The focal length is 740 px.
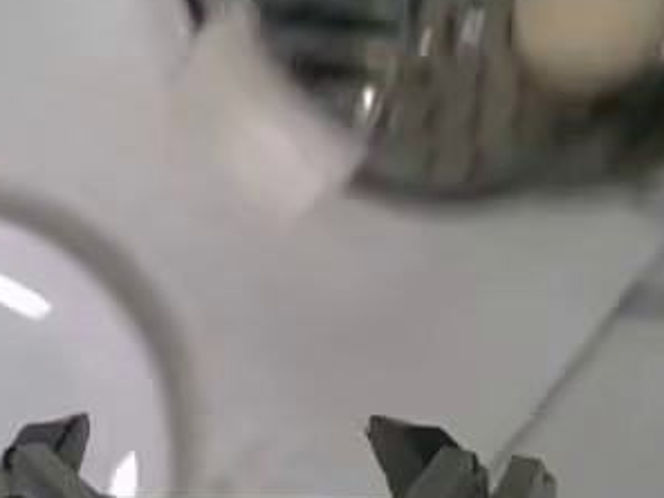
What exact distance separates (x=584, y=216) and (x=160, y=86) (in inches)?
12.78

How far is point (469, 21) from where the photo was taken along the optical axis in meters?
0.389

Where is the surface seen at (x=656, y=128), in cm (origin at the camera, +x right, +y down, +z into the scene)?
(14.0, -5.3, 35.6)

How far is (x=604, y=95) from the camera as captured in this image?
0.387m

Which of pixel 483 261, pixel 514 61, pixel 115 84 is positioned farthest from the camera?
pixel 483 261

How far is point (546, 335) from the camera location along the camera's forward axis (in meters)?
0.575

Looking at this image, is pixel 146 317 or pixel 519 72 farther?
pixel 146 317

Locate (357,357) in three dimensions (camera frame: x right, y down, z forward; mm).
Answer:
(16, 76, 526)

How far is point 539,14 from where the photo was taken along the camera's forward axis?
1.252 feet

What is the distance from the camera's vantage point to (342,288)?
1.705 feet

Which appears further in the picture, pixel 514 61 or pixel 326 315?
pixel 326 315

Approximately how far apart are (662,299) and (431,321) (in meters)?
0.185

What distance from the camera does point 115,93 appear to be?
46.1cm

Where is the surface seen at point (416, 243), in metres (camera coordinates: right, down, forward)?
(0.056, -0.004, 0.537)

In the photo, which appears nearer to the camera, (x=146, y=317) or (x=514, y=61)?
(x=514, y=61)

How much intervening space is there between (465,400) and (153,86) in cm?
31.4

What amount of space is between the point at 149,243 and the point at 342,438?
0.634ft

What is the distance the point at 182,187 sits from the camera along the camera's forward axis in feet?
1.569

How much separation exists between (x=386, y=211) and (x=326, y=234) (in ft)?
0.153

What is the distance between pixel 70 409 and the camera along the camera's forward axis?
452mm

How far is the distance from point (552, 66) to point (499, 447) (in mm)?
294

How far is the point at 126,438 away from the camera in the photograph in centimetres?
45.4

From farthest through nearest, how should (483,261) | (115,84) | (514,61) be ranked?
1. (483,261)
2. (115,84)
3. (514,61)
